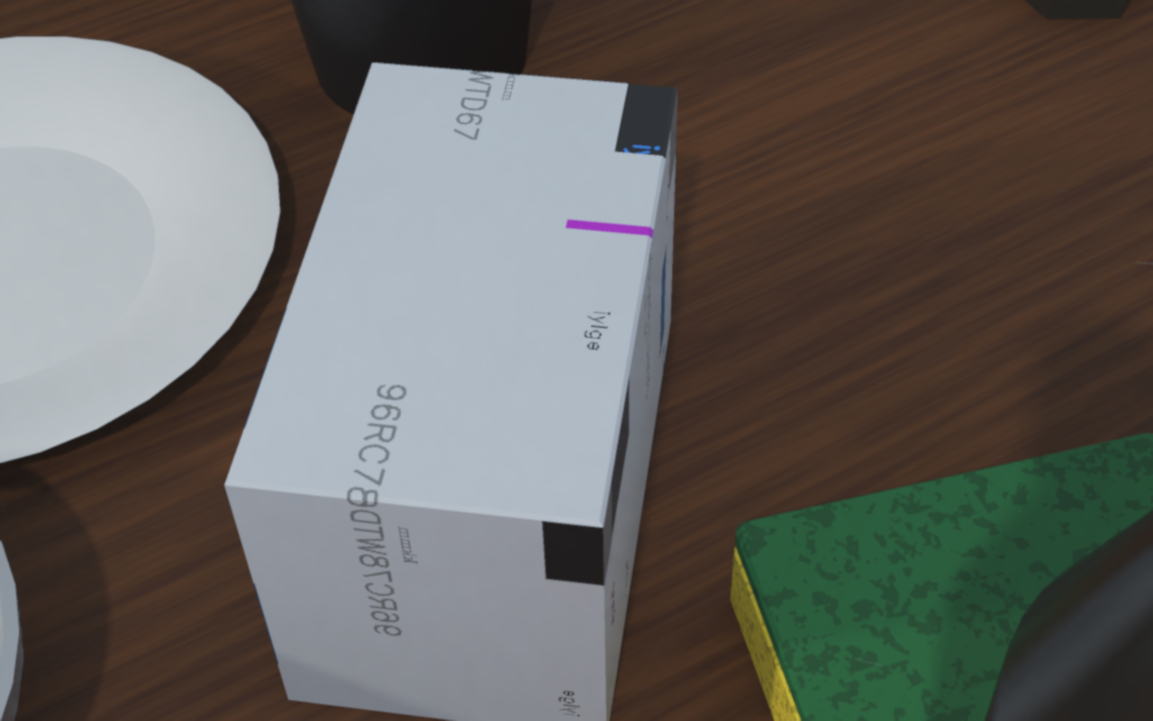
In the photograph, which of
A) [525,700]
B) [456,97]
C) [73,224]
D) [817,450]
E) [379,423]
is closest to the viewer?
[379,423]

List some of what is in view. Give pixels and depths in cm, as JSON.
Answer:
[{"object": "box", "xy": [466, 399], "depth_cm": 32.3}]

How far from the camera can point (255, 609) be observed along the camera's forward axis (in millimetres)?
388

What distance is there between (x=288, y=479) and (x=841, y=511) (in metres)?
0.12

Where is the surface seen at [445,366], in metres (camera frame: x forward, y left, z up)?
(0.329, 0.025, -0.001)

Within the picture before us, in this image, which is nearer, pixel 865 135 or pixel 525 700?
pixel 525 700

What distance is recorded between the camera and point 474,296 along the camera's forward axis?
13.40 inches

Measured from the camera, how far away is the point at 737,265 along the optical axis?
1.492 feet

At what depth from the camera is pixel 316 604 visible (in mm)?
340

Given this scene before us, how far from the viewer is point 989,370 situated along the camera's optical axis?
16.91 inches

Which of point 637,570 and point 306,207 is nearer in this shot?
point 637,570

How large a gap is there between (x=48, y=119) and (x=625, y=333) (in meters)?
0.23

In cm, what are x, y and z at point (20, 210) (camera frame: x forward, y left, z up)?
(46.8, 15.2, 4.1)

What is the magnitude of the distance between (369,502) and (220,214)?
0.553 feet

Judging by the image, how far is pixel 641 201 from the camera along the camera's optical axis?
357 millimetres

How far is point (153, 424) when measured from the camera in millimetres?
424

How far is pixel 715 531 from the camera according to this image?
0.40 meters

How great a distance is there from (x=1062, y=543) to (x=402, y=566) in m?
0.14
